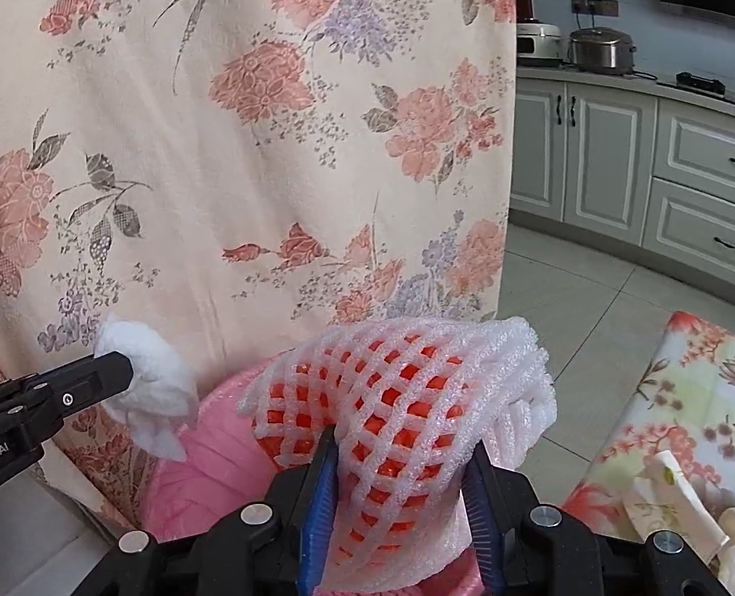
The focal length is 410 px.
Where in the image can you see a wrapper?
(675,497)

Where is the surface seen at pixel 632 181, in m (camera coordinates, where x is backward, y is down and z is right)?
(-1.343, -0.491, 1.032)

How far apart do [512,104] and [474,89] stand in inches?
3.19

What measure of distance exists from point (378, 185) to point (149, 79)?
254 millimetres

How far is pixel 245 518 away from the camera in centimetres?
7.1

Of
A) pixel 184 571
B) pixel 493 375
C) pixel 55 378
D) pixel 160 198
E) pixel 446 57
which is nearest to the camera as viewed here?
pixel 184 571

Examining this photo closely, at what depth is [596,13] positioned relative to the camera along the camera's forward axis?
1.45 metres

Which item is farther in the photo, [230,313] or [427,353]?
[230,313]

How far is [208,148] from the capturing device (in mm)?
300

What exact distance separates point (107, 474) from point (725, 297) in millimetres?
1902

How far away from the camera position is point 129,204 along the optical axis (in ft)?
0.90

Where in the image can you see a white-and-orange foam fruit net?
(396, 391)

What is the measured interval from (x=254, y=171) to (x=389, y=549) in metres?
0.31

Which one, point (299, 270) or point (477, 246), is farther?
point (477, 246)

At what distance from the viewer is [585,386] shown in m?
1.06

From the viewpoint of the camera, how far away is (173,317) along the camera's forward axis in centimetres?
32.8

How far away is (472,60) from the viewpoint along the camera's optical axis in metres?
0.45

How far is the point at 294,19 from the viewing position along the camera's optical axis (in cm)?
28.2

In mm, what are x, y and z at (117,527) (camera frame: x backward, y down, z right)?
(-261, 185, -217)
